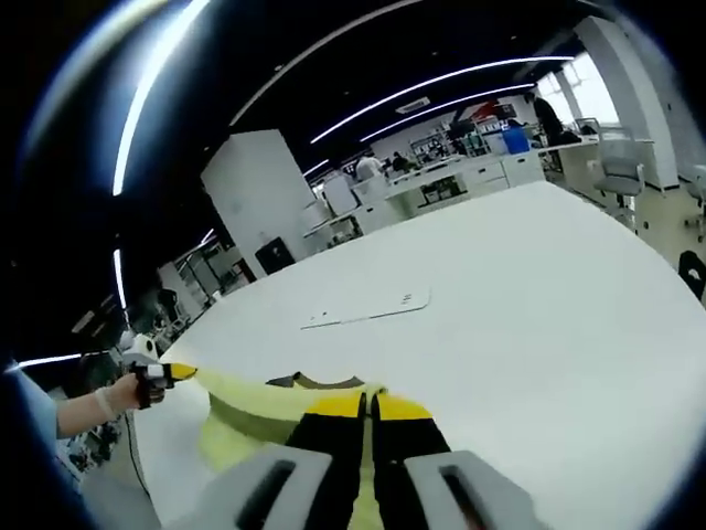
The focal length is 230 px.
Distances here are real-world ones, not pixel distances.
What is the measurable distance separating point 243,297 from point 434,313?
3.842ft

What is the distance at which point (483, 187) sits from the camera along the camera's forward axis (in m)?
1.774

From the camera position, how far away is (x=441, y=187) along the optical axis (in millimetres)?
4186

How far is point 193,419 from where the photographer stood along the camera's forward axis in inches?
13.82

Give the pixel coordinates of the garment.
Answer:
(248, 409)

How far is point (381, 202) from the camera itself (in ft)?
7.169

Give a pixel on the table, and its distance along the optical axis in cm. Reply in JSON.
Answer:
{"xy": [531, 298], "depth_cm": 25.7}

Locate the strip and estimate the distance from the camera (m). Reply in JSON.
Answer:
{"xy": [370, 308], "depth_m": 0.446}

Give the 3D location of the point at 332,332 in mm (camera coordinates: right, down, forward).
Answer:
(-60, 94, 436)

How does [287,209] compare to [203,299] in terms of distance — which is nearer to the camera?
[287,209]

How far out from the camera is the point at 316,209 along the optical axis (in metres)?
2.518

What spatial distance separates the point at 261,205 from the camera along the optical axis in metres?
2.624

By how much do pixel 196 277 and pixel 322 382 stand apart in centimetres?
614.0

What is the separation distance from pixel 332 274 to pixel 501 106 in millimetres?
5060

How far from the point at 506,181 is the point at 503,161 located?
18.4 cm

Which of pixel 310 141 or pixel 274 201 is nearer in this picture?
pixel 274 201

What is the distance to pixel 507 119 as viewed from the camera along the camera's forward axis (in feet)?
9.922

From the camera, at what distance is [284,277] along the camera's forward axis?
3.528 feet

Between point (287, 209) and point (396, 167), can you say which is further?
point (396, 167)

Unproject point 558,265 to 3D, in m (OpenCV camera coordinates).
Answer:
(0.305, -0.028, 0.271)
